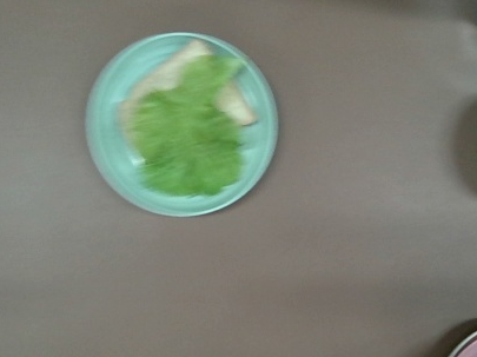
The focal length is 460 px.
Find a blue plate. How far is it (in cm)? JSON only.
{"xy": [117, 162], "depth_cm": 49.9}
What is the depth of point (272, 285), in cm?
53.8
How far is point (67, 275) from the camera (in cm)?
51.4
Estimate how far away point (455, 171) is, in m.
0.55
